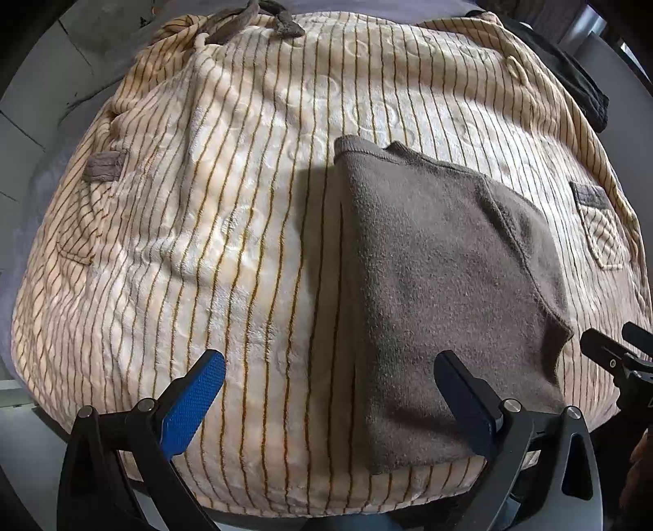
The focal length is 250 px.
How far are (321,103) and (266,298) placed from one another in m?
0.266

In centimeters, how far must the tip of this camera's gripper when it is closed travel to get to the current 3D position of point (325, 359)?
9.8

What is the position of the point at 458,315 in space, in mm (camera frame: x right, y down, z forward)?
(109, 32, 187)

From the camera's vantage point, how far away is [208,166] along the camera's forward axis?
0.822 ft

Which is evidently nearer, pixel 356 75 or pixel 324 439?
pixel 324 439

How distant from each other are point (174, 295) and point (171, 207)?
0.109 m

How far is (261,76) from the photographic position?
0.901 ft

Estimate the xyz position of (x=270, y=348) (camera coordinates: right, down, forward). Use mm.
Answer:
(-53, 66, 221)

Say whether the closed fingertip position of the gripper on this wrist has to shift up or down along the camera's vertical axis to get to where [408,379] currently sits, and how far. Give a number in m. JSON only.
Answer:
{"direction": "down", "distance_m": 0.043}

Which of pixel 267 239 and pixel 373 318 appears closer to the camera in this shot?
pixel 373 318

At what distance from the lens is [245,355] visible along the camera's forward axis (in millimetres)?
218

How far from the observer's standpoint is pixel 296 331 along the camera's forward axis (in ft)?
0.740

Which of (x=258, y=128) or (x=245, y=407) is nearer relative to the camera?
(x=245, y=407)

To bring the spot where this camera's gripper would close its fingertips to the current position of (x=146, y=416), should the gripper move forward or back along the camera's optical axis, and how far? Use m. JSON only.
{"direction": "back", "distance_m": 0.075}

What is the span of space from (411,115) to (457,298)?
253 millimetres

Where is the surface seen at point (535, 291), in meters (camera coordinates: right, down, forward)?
(0.207, 0.014, 0.186)

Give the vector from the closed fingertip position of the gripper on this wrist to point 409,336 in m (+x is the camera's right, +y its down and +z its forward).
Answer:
(0.064, 0.011, 0.052)

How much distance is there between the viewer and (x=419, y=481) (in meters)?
0.176

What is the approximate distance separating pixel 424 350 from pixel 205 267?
0.216m

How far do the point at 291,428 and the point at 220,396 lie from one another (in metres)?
0.073

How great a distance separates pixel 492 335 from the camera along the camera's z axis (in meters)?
0.180

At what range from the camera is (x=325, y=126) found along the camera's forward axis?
280 mm

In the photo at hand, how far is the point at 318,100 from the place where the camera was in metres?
0.282

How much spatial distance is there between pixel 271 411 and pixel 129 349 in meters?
0.176

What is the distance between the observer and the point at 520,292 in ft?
0.616
